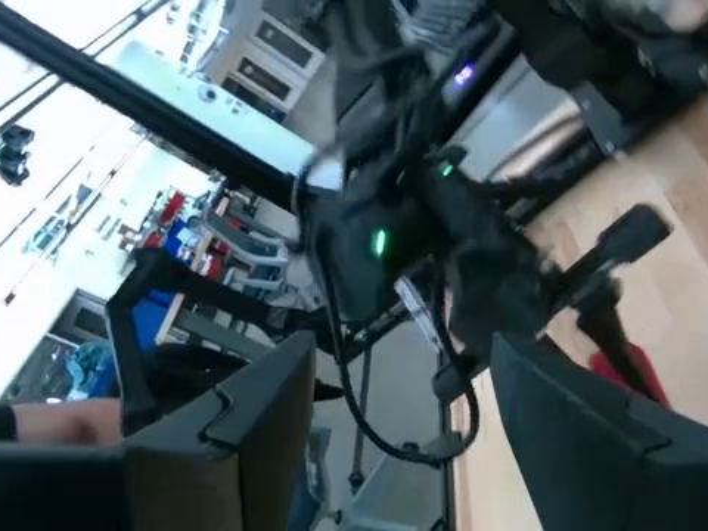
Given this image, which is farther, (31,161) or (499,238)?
(31,161)

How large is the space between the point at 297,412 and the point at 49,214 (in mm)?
5252

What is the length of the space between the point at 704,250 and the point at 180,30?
16.318 feet

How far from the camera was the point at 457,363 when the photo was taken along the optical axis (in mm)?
325

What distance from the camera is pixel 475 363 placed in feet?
1.06

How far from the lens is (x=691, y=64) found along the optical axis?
0.49 meters

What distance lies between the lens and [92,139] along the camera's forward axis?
4.58 m

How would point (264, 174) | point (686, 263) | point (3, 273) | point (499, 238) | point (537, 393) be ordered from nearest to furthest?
point (537, 393)
point (499, 238)
point (686, 263)
point (264, 174)
point (3, 273)

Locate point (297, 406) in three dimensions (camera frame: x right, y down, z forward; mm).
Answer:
(-10, 26, 87)

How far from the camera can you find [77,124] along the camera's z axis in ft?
14.82

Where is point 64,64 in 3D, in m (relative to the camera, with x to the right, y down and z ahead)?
(-0.336, -0.233, 0.555)

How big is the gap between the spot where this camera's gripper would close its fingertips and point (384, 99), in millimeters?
231

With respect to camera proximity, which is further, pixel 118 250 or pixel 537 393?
pixel 118 250

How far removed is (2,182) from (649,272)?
207.25 inches

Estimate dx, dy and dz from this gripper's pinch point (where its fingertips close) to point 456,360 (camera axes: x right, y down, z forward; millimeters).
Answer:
(58, 46, 217)

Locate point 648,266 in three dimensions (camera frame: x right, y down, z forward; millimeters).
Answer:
(281, 1, 453)

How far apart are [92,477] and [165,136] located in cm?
62.8

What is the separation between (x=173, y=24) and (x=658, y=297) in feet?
16.40

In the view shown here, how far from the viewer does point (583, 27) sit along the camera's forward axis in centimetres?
46.7

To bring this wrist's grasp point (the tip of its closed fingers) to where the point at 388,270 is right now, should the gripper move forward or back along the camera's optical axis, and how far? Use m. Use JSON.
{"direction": "forward", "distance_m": 0.159}

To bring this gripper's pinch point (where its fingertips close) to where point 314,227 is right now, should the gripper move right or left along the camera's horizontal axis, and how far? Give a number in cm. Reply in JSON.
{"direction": "left", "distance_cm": 3.5}

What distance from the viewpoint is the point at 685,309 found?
402 mm

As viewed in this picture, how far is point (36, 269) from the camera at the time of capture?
4.48 m

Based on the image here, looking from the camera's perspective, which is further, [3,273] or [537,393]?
[3,273]

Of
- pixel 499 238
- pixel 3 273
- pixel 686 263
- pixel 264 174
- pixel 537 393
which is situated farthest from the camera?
pixel 3 273

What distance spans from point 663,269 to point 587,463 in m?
0.45

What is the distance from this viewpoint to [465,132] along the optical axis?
0.94 metres
